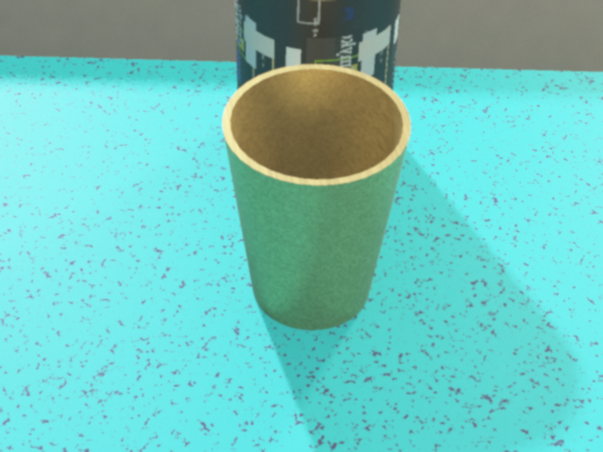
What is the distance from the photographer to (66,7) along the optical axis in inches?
32.14

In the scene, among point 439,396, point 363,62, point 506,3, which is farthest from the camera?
point 506,3

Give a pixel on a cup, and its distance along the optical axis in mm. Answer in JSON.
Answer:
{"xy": [310, 219], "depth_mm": 487}

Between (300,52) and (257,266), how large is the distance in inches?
3.81

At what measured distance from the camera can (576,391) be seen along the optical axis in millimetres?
523

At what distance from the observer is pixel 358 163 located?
1.775ft

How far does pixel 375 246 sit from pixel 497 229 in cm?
9.2

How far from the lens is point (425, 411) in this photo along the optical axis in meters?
0.52

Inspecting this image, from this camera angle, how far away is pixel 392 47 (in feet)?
1.90

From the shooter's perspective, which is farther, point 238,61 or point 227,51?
point 227,51

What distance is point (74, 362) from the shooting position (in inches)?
20.85

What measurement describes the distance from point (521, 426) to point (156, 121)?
9.59 inches

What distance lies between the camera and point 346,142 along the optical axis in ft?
1.77

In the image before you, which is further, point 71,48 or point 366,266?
point 71,48

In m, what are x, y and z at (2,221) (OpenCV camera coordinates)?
(-0.136, -0.002, 0.588)

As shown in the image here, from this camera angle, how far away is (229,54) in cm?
83.9

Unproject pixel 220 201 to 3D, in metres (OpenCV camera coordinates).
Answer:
(-0.037, -0.011, 0.600)

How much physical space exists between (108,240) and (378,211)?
0.14m
